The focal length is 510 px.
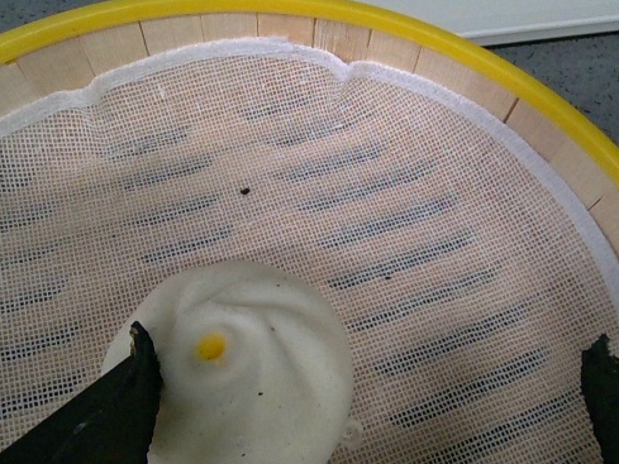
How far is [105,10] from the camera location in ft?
0.470

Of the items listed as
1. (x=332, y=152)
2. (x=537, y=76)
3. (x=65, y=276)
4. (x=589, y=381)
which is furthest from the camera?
(x=537, y=76)

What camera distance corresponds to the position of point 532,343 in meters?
0.139

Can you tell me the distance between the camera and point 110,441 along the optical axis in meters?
0.078

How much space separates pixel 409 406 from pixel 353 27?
0.111 meters

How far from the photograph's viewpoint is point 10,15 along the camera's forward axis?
9.12 inches

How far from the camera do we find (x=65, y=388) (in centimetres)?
12.5

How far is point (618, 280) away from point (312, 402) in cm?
9.0

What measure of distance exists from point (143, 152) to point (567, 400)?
14.5 centimetres

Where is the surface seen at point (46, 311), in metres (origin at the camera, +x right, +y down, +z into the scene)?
(-0.070, 0.021, 0.135)

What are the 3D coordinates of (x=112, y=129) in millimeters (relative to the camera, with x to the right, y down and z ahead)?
(-62, -32, 162)

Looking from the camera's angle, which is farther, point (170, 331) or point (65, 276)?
point (65, 276)

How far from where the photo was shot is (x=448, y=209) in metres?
0.158

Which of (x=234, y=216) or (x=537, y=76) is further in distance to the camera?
(x=537, y=76)

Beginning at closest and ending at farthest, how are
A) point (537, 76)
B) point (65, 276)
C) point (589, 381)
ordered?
point (589, 381) → point (65, 276) → point (537, 76)

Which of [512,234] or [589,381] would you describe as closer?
[589,381]

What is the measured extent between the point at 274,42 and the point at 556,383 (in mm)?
131

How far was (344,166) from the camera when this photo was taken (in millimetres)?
165

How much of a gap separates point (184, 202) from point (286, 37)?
61 millimetres

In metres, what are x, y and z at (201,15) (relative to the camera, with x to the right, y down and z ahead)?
(-0.032, -0.063, 0.152)

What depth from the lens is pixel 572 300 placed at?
14.0 cm

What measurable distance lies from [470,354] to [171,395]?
8.2 centimetres

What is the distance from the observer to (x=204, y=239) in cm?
15.0
